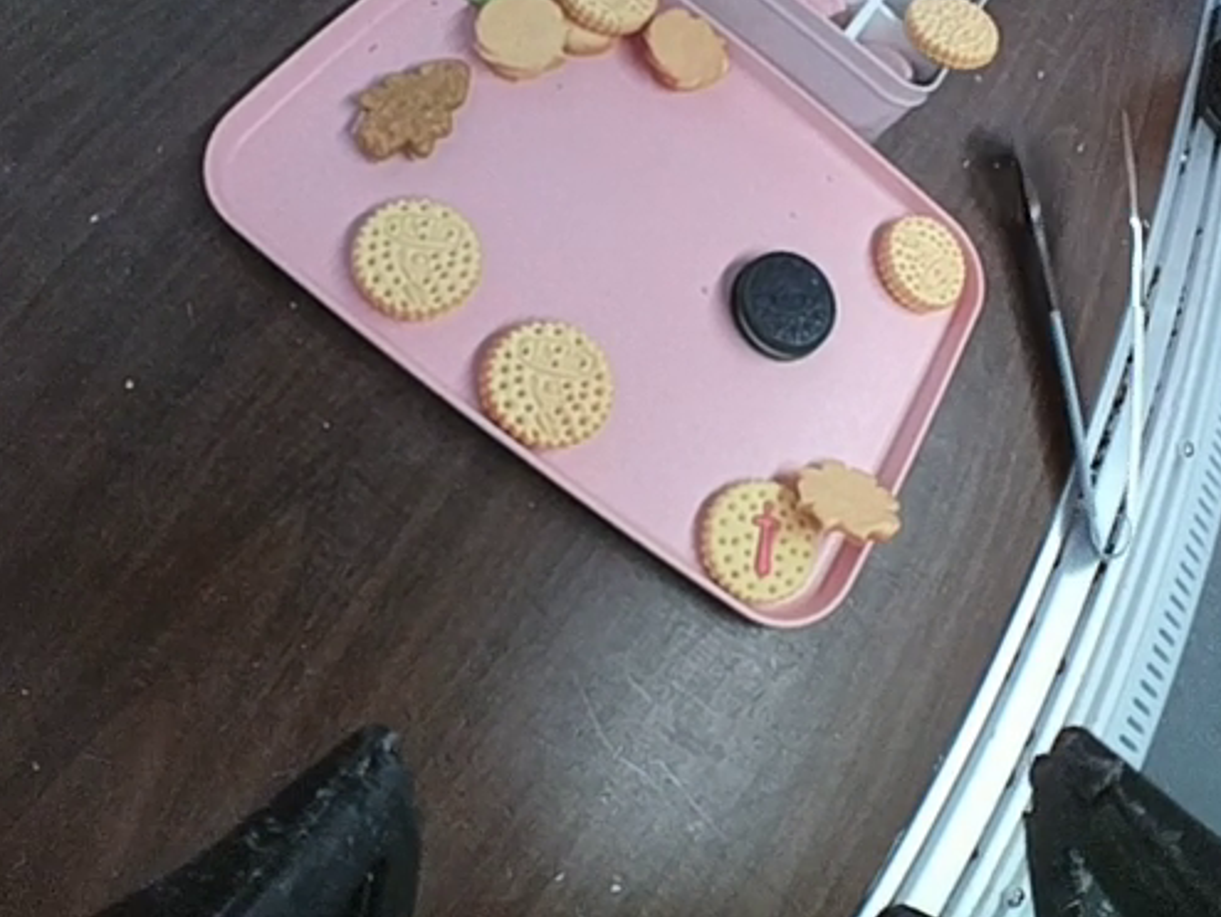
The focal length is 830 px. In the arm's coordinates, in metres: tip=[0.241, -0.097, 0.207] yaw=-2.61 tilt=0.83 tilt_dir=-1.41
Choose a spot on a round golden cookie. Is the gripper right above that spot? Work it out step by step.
Round golden cookie: pixel (542, 369)
Spot straight below the gripper: (509, 680)
Error right in the picture ≈ 0.004 m
Error up in the picture ≈ 0.111 m
Picture right, in the arm's axes = (cos(yaw), sin(yaw)) = (cos(-2.61), sin(-2.61)) = (-0.862, -0.507)
Picture up, in the arm's axes = (-sin(yaw), cos(yaw)) = (0.507, -0.862)
Move = error right × picture right + error up × picture up = 0.004 × (-0.862, -0.507) + 0.111 × (0.507, -0.862) = (0.053, -0.098) m
New position = tip + move = (0.241, -0.097) + (0.053, -0.098) = (0.294, -0.195) m
Distance to move = √(0.053² + (-0.098)²) = 0.111 m
Lined up (within 0.02 m)? 0.111 ≥ 0.02, so no
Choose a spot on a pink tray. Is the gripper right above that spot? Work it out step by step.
Pink tray: pixel (614, 196)
Spot straight below the gripper: (509, 680)
Error right in the picture ≈ 0.028 m
Error up in the picture ≈ 0.192 m
Picture right, in the arm's axes = (cos(yaw), sin(yaw)) = (cos(-2.61), sin(-2.61)) = (-0.862, -0.507)
Picture up, in the arm's axes = (-sin(yaw), cos(yaw)) = (0.507, -0.862)
Move = error right × picture right + error up × picture up = 0.028 × (-0.862, -0.507) + 0.192 × (0.507, -0.862) = (0.073, -0.180) m
New position = tip + move = (0.241, -0.097) + (0.073, -0.180) = (0.314, -0.277) m
Distance to move = √(0.073² + (-0.180)²) = 0.194 m
Lined up (within 0.02 m)? 0.194 ≥ 0.02, so no
